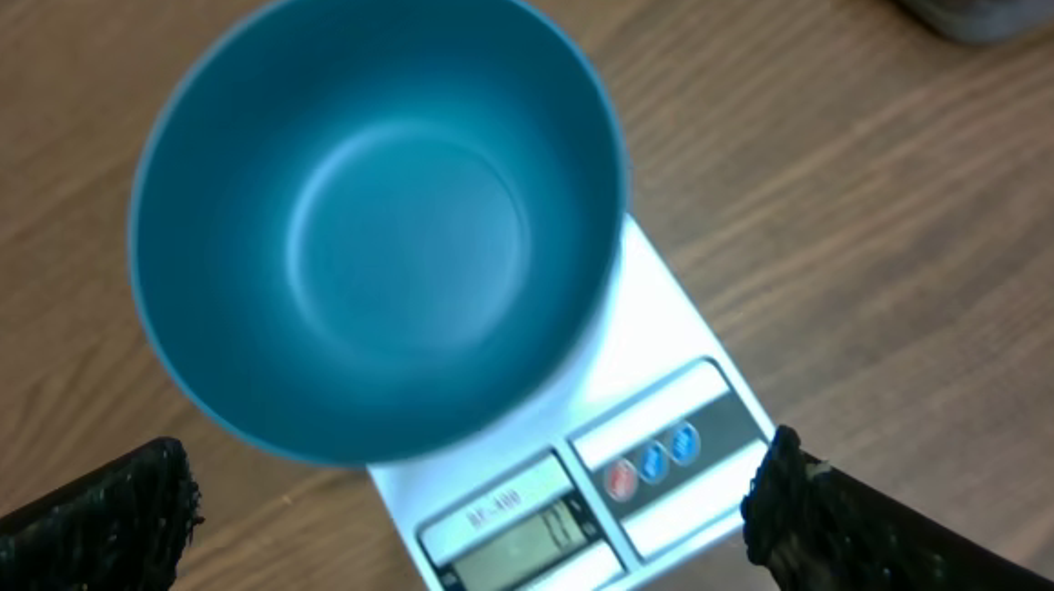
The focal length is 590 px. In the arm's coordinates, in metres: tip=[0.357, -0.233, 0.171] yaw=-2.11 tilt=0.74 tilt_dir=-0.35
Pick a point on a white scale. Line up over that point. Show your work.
White scale: pixel (579, 497)
Where the gripper would land: (541, 445)
Error right in the picture ≈ 0.014 m
Error up in the picture ≈ -0.020 m
Picture right, in the arm's axes = (cos(yaw), sin(yaw)) = (cos(-2.11), sin(-2.11)) = (-0.513, -0.858)
Picture up, in the arm's axes = (-sin(yaw), cos(yaw)) = (0.858, -0.513)
Move = error right × picture right + error up × picture up = 0.014 × (-0.513, -0.858) + (-0.020) × (0.858, -0.513) = (-0.024, -0.002) m
Goal = tip + move = (0.357, -0.233) + (-0.024, -0.002) = (0.333, -0.235) m
Distance to move = √((-0.024)² + (-0.002)²) = 0.024 m
Already lined up (within 0.02 m)? 0.024 ≥ 0.02, so no
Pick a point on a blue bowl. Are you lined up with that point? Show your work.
Blue bowl: pixel (381, 188)
Where the gripper would land: (541, 445)
Error right in the picture ≈ -0.065 m
Error up in the picture ≈ 0.105 m
Picture right, in the arm's axes = (cos(yaw), sin(yaw)) = (cos(-2.11), sin(-2.11)) = (-0.513, -0.858)
Picture up, in the arm's axes = (-sin(yaw), cos(yaw)) = (0.858, -0.513)
Move = error right × picture right + error up × picture up = -0.065 × (-0.513, -0.858) + 0.105 × (0.858, -0.513) = (0.123, 0.002) m
Goal = tip + move = (0.357, -0.233) + (0.123, 0.002) = (0.480, -0.231) m
Distance to move = √(0.123² + 0.002²) = 0.123 m
Lined up (within 0.02 m)? 0.123 ≥ 0.02, so no
